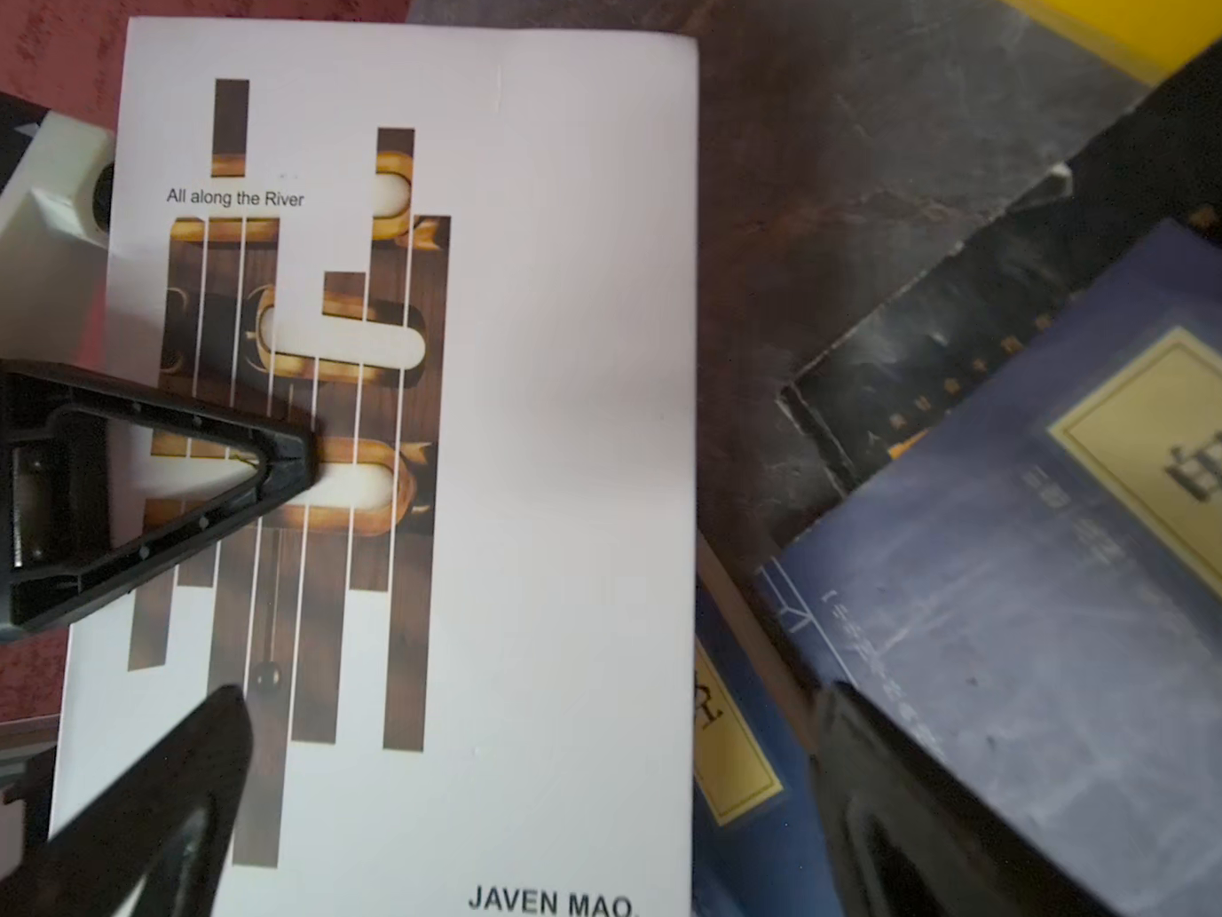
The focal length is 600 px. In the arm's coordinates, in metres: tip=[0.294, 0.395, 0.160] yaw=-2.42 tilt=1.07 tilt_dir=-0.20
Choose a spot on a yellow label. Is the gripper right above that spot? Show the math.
Yellow label: at (1203, 418)
Going straight down, the gripper lands at: (830, 661)
Error right in the image: about 0.085 m
Error up in the image: about 0.048 m
Image right, in the arm's axes = (cos(yaw), sin(yaw)) = (cos(-2.42), sin(-2.42)) = (-0.751, -0.661)
Image up, in the arm's axes = (-sin(yaw), cos(yaw)) = (0.661, -0.751)
Move = error right * image right + error up * image up = 0.085 * (-0.751, -0.661) + 0.048 * (0.661, -0.751) = (-0.032, -0.092) m
New position = tip + move = (0.294, 0.395) + (-0.032, -0.092) = (0.262, 0.303) m
Length of the move = sqrt((-0.032)^2 + (-0.092)^2) = 0.097 m
Lined up (within 0.02 m)? 0.097 >= 0.02, so no
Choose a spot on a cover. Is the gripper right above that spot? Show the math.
Cover: at (1097, 588)
Going straight down, the gripper lands at: (830, 661)
Error right in the image: about 0.063 m
Error up in the image: about 0.018 m
Image right, in the arm's axes = (cos(yaw), sin(yaw)) = (cos(-2.42), sin(-2.42)) = (-0.751, -0.661)
Image up, in the arm's axes = (-sin(yaw), cos(yaw)) = (0.661, -0.751)
Move = error right * image right + error up * image up = 0.063 * (-0.751, -0.661) + 0.018 * (0.661, -0.751) = (-0.035, -0.055) m
New position = tip + move = (0.294, 0.395) + (-0.035, -0.055) = (0.259, 0.340) m
Length of the move = sqrt((-0.035)^2 + (-0.055)^2) = 0.065 m
Lined up (within 0.02 m)? 0.065 >= 0.02, so no
